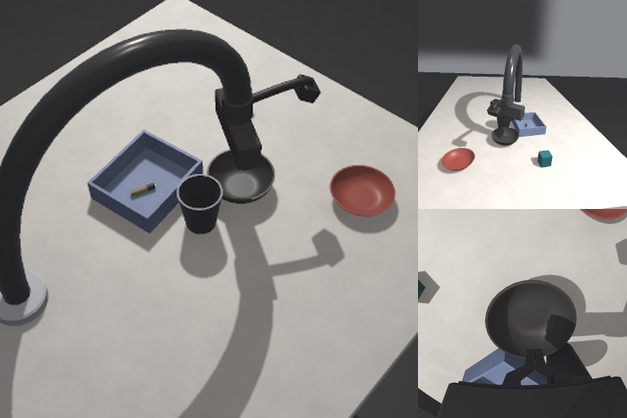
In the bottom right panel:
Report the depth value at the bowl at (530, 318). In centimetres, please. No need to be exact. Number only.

21

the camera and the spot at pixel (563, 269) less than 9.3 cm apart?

no

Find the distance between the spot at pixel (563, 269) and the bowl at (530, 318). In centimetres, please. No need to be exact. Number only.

8

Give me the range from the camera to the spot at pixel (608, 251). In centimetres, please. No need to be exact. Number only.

16

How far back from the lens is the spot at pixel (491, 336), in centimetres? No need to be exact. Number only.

18

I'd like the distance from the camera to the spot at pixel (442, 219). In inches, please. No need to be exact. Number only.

5

